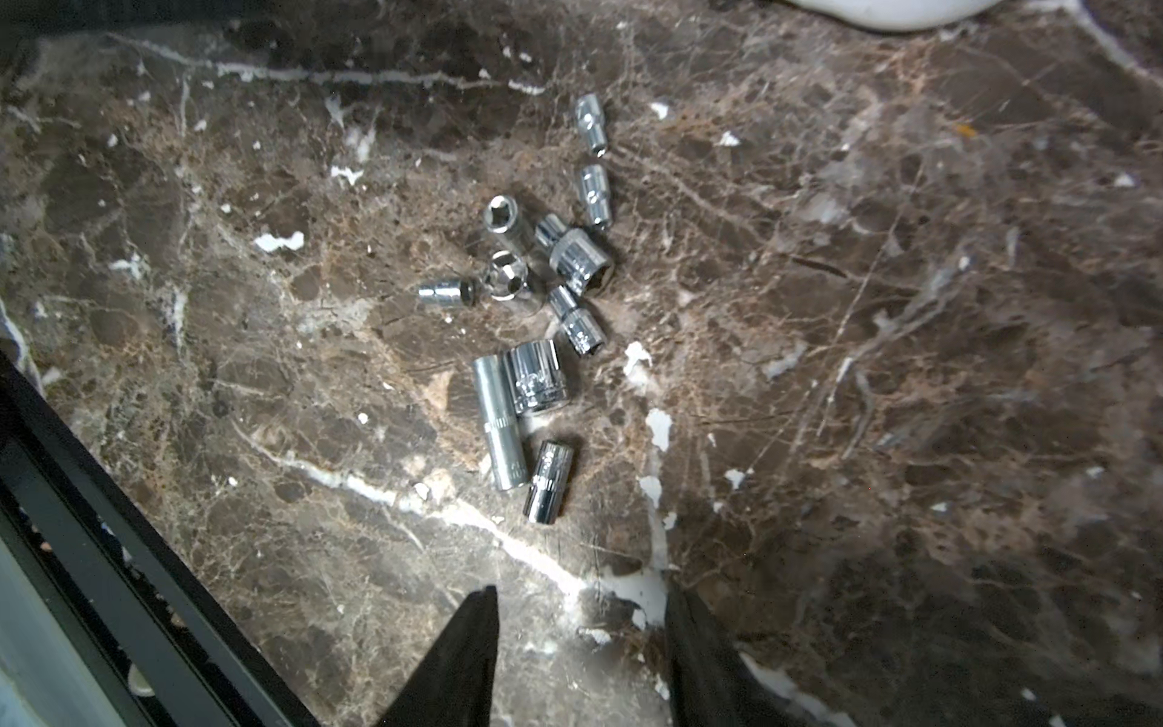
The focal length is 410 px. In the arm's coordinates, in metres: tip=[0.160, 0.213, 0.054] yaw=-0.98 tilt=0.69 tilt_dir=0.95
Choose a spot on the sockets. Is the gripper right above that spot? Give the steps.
Sockets: pixel (535, 376)
Going straight down, the gripper lands at: (613, 557)
Offset right in the picture ≈ -0.022 m
Offset up in the picture ≈ 0.056 m
Picture right, in the arm's axes = (cos(yaw), sin(yaw)) = (cos(-0.98), sin(-0.98)) = (0.557, -0.830)
Picture up, in the arm's axes = (-sin(yaw), cos(yaw)) = (0.830, 0.557)
Move = offset right * picture right + offset up * picture up = -0.022 * (0.557, -0.830) + 0.056 * (0.830, 0.557) = (0.034, 0.049) m
Goal = tip + move = (0.160, 0.213) + (0.034, 0.049) = (0.194, 0.262) m
Length of the move = sqrt(0.034^2 + 0.049^2) = 0.060 m
Lined up (within 0.02 m)? 0.060 >= 0.02, so no
